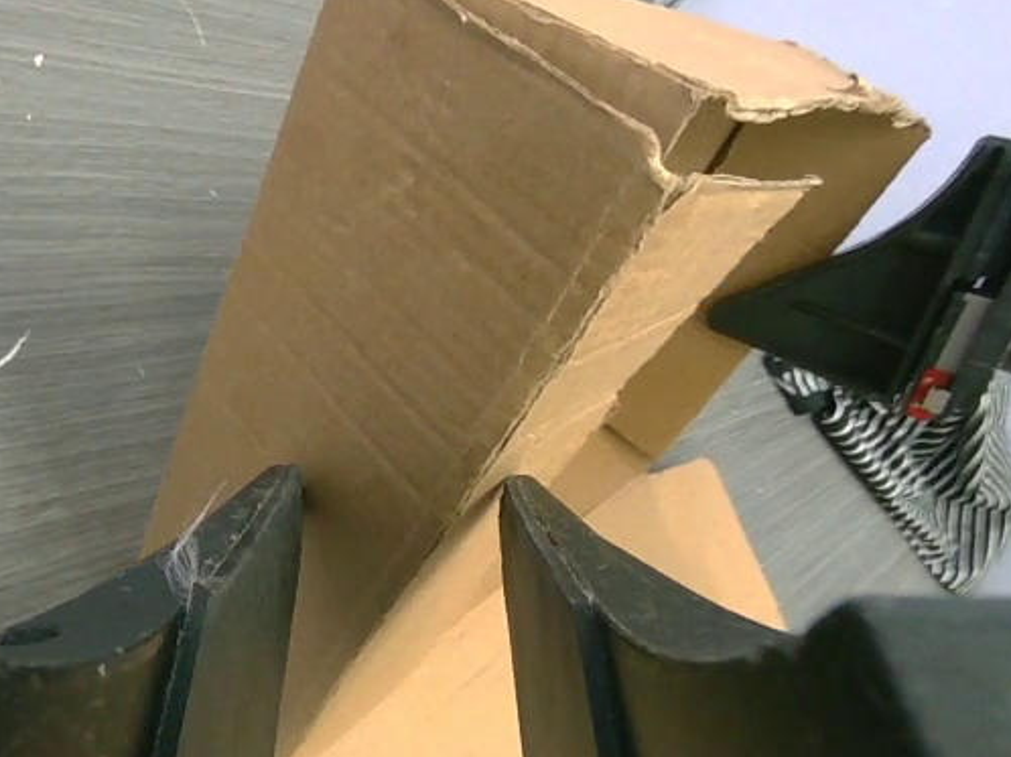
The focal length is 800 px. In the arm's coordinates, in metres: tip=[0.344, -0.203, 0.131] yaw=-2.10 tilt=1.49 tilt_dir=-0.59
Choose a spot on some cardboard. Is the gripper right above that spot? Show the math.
Cardboard: at (528, 167)
Where the gripper would land: (393, 479)
Gap right in the picture ≈ -0.023 m, after correcting for the viewing angle (in raw pixels, the point is right of the landing spot)
Gap up in the picture ≈ 0.016 m
Picture right, in the arm's axes = (cos(yaw), sin(yaw)) = (cos(-2.10), sin(-2.10)) = (-0.505, -0.863)
Picture up, in the arm's axes = (-sin(yaw), cos(yaw)) = (0.863, -0.505)
Move = gap right × picture right + gap up × picture up = -0.023 × (-0.505, -0.863) + 0.016 × (0.863, -0.505) = (0.025, 0.012) m
Goal = tip + move = (0.344, -0.203) + (0.025, 0.012) = (0.369, -0.191) m
Distance to move = √(0.025² + 0.012²) = 0.028 m
Lined up (within 0.02 m)? 0.028 ≥ 0.02, so no
